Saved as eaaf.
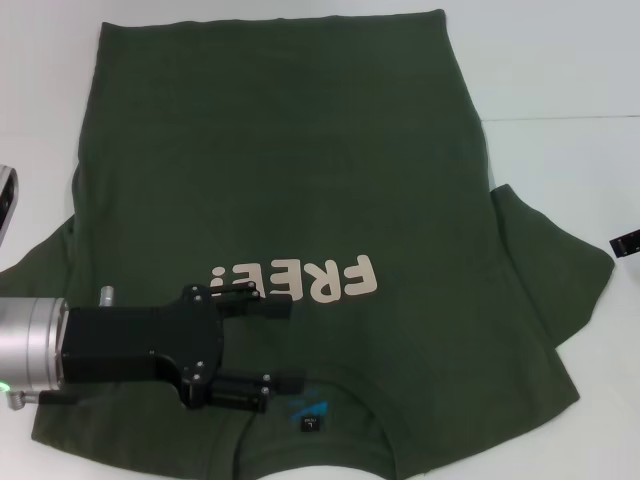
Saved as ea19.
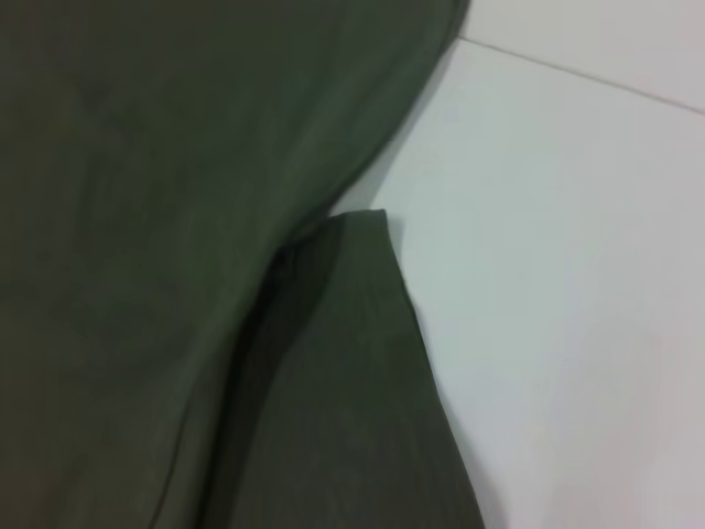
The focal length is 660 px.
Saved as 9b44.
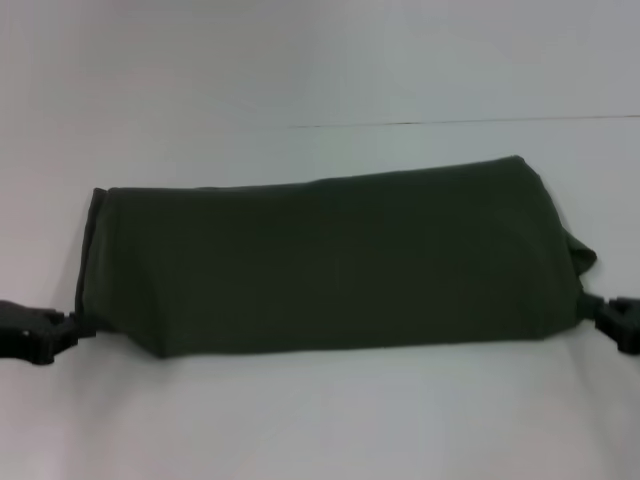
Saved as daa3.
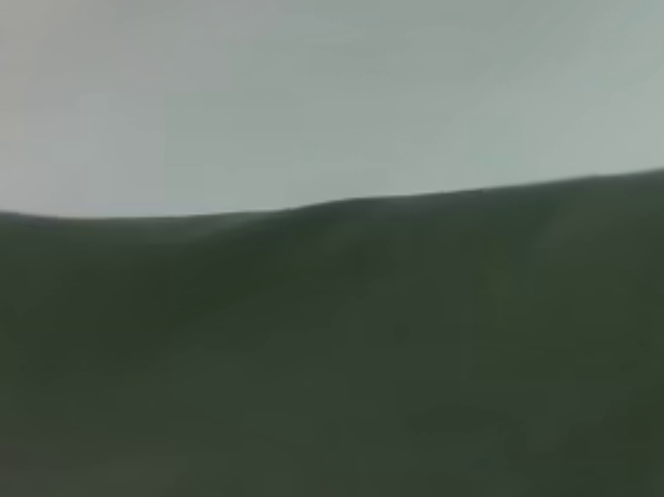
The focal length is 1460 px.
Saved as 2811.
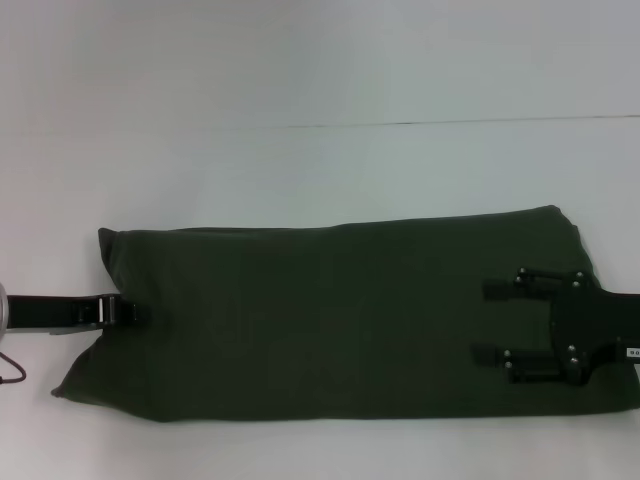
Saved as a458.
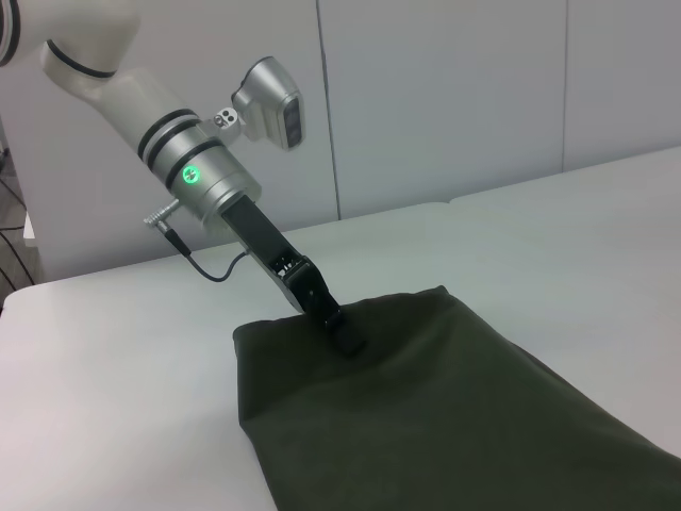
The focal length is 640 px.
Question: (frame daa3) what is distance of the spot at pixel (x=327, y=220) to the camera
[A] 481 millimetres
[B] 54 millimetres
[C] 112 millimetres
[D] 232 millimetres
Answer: [A]

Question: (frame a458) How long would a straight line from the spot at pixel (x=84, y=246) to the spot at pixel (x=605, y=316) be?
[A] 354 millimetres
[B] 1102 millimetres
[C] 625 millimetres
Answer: [C]

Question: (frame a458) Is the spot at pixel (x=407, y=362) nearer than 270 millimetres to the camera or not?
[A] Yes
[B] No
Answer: [B]

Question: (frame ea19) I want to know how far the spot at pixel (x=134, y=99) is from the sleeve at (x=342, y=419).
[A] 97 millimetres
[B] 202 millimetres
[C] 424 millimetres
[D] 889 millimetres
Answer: [B]

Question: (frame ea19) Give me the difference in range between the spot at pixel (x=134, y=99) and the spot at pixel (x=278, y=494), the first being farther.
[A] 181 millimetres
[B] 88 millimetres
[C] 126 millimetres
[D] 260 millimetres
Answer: [B]

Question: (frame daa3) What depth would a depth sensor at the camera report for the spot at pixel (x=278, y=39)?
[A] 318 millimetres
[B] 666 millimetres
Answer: [B]

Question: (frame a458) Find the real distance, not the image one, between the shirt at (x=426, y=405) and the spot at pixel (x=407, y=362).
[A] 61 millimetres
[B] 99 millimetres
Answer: [A]

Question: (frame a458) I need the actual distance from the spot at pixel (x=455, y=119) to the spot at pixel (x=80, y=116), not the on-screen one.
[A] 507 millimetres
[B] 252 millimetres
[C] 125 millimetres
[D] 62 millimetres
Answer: [A]

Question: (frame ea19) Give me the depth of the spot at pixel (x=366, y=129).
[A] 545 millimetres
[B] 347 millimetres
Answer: [B]

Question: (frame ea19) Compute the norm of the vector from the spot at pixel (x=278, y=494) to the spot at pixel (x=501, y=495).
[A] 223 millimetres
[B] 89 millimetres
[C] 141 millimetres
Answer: [B]

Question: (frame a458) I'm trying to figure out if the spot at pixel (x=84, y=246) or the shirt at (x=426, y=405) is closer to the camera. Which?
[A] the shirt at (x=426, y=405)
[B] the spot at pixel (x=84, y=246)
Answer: [A]

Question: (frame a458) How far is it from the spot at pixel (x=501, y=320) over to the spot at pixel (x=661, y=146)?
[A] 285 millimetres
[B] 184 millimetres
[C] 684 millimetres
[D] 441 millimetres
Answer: [C]

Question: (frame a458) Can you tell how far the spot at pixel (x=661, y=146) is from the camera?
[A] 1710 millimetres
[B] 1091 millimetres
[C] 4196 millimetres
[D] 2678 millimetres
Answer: [B]

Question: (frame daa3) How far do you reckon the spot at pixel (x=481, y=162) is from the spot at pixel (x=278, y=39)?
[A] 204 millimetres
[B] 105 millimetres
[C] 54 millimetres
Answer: [A]

